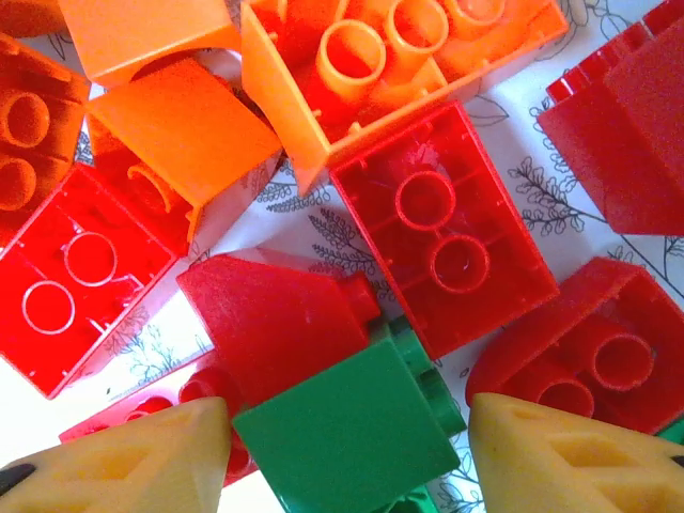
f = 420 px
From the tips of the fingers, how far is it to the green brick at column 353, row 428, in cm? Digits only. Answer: 0.8
